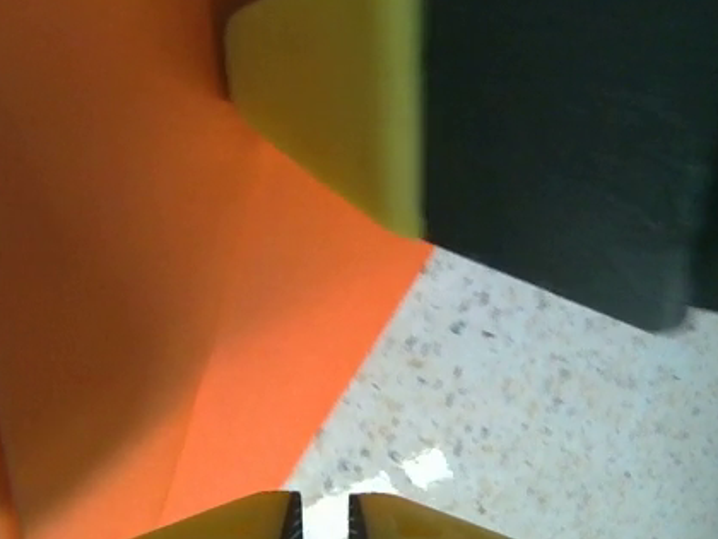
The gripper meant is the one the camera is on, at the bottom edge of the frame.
how far ahead of the gripper tips is the layered orange paper at column 173, row 303 along its axis
(Unit: millimeters) Answer in JSON.
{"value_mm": 26}
How far laterally do the gripper fingers have to travel to be aligned with the layered orange paper at column 173, row 303 (millimeters)? Answer in JSON. Count left as positive.
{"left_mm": 25}
Find the gripper-frame vertical offset from the pointing axis to the layered orange paper at column 173, row 303. (Unit: millimeters) Answer in JSON. Count down as positive.
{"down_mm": -20}
